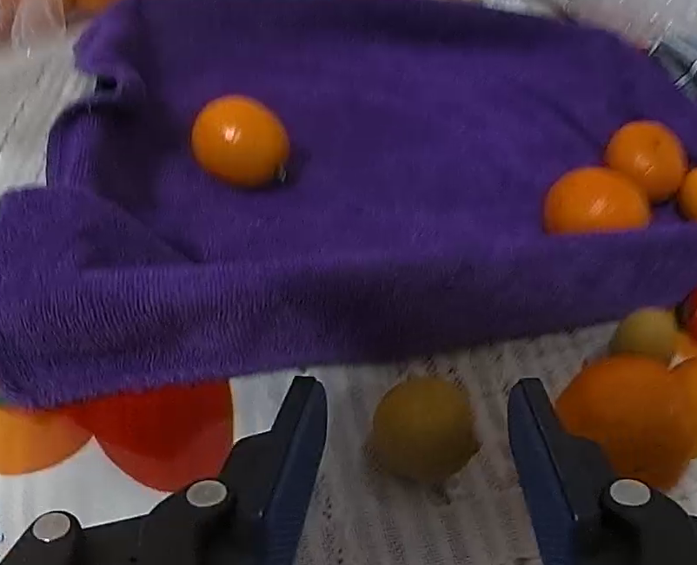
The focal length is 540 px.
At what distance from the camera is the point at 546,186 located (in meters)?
0.227

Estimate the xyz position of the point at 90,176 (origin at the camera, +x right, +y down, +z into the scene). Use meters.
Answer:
(-0.076, -0.030, 0.142)

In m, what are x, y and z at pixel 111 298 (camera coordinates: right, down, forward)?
(-0.056, 0.004, 0.118)

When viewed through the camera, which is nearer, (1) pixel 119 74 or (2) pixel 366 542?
(2) pixel 366 542

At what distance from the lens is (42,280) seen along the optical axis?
4.48 inches

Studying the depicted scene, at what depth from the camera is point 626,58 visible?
30.5cm

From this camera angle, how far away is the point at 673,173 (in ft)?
0.705

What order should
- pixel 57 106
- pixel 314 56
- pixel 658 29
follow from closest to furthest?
pixel 57 106 < pixel 314 56 < pixel 658 29

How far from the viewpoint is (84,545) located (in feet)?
0.233

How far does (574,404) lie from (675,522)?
6.4cm

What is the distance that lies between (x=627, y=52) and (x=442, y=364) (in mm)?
284

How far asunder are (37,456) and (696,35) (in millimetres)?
602

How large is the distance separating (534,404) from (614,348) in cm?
8.1

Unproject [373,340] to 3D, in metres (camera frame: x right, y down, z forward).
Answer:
(0.007, 0.016, 0.150)

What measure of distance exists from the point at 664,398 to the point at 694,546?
6.7 centimetres

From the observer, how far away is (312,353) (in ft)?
0.484

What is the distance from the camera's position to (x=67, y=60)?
0.820 feet

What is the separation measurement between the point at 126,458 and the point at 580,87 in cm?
31.7

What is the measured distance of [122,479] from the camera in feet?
0.404

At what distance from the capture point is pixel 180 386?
0.144m

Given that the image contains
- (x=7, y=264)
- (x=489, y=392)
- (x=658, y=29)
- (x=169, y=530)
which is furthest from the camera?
(x=658, y=29)

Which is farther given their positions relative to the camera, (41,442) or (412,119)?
(412,119)

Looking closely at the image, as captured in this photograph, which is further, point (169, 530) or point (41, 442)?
point (41, 442)
